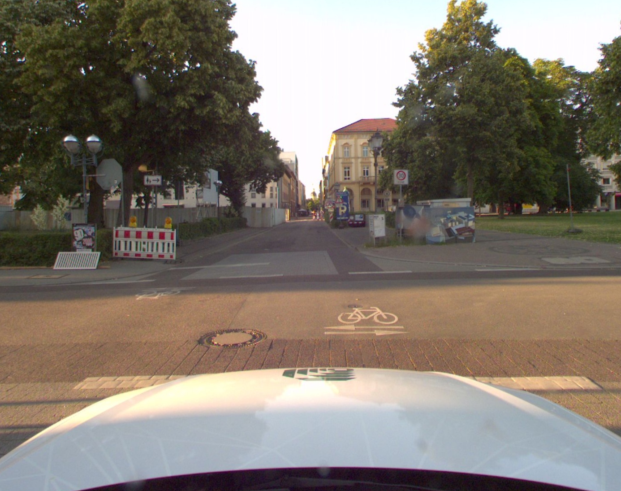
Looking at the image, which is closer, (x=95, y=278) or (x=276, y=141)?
(x=95, y=278)

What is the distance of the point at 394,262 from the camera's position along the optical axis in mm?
12186

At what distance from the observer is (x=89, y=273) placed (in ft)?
38.6

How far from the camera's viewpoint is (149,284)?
9.50m

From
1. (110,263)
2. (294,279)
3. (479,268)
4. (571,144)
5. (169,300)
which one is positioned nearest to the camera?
(169,300)

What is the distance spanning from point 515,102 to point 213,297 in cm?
2578

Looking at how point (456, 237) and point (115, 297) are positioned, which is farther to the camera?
point (456, 237)

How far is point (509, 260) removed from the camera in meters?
11.7

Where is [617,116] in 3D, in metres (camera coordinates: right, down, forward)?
(12.16, -5.05, 16.74)

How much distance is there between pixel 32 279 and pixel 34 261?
2066 mm

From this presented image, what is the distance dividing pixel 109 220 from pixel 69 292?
38.2 meters

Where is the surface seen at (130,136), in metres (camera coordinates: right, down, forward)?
(-7.60, -4.57, 18.01)

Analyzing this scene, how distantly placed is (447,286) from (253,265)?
618cm

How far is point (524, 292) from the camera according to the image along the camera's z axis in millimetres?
7274

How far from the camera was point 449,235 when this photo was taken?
16906 mm

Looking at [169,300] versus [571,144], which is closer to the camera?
[169,300]

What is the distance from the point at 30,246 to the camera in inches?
508

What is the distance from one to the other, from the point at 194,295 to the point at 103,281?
3.99m

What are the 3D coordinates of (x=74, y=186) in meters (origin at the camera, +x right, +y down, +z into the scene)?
(-16.19, -4.01, 29.57)

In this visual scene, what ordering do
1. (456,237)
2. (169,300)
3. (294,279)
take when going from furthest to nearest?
(456,237) > (294,279) > (169,300)

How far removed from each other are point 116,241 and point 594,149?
734 inches

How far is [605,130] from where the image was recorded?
17037 mm

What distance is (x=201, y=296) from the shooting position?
7.60 metres
